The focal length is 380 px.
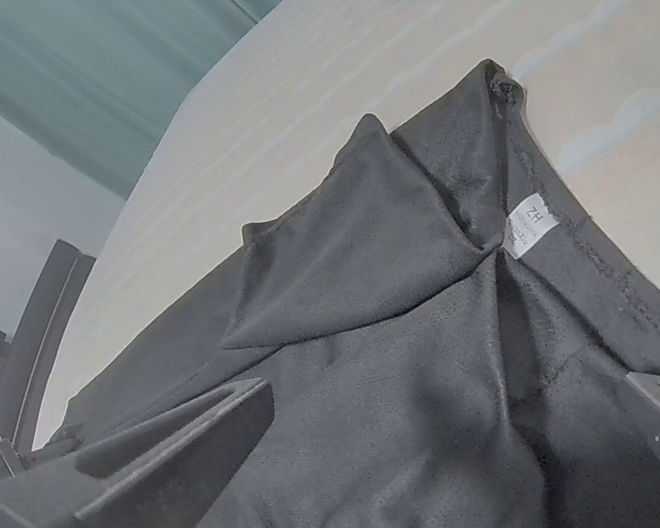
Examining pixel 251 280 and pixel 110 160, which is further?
pixel 110 160

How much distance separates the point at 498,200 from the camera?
0.473ft

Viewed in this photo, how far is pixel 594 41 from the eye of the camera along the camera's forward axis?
5.49 inches

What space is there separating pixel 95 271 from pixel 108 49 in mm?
1358

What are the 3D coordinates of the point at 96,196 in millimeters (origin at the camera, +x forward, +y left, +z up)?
(2446, 1574, 387)

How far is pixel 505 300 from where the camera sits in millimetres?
121

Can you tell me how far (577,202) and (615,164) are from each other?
2.2 centimetres

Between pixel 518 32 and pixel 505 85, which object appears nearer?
pixel 505 85

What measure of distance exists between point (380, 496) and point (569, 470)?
6.2 centimetres

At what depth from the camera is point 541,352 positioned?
0.107 meters

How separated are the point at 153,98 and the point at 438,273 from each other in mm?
2190

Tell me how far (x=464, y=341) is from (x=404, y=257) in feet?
0.165

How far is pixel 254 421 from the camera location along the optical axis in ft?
0.309

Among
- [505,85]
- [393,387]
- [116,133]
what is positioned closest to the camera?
[393,387]

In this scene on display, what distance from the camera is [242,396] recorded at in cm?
9.2

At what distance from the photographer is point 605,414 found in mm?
84

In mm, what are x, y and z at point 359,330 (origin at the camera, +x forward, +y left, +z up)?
(177, -13, -30)

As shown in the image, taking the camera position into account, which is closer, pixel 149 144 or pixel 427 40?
pixel 427 40

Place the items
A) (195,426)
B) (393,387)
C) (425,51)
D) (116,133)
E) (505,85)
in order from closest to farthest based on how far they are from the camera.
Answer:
(195,426) < (393,387) < (505,85) < (425,51) < (116,133)

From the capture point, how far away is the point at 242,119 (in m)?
0.537

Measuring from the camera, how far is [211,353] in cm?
26.3

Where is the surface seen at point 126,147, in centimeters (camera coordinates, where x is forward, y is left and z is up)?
(221.4, 126.4, 65.0)
